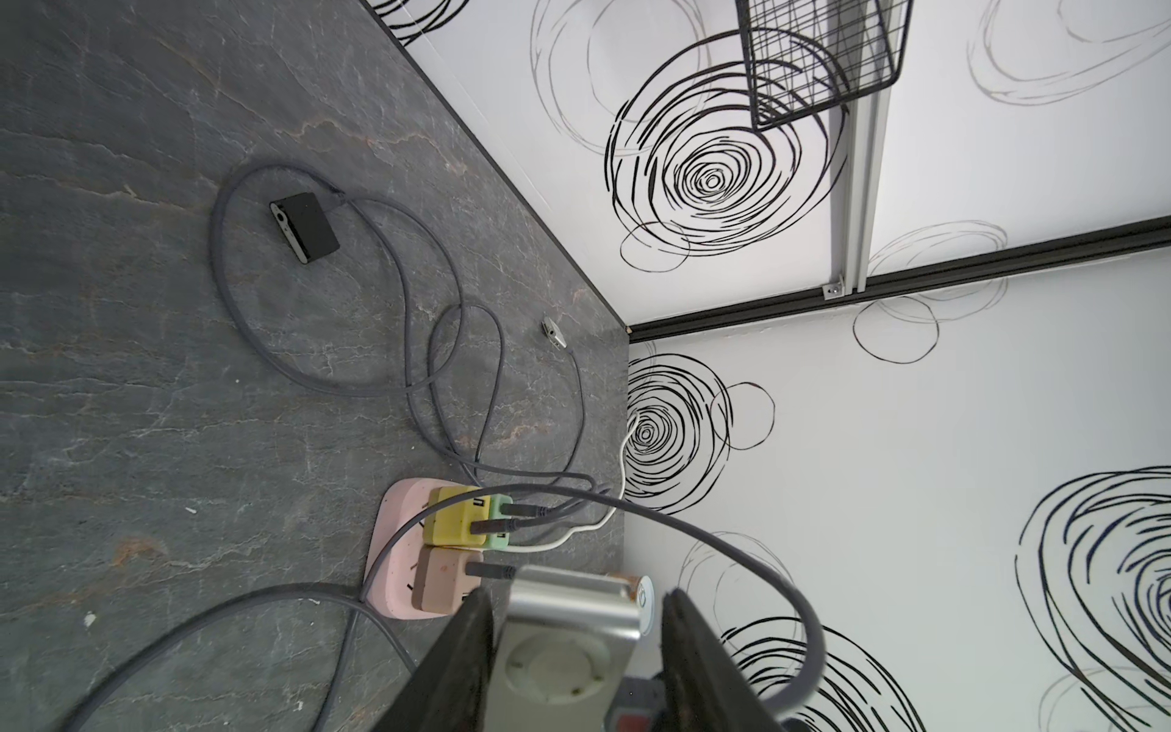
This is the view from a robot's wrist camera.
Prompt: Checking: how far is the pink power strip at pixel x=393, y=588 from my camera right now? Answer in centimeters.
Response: 29.8

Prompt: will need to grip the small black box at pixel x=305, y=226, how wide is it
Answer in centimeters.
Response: 3.0

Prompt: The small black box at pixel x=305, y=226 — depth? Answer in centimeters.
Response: 28.9

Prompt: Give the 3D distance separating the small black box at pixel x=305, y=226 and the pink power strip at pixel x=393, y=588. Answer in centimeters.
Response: 25.2

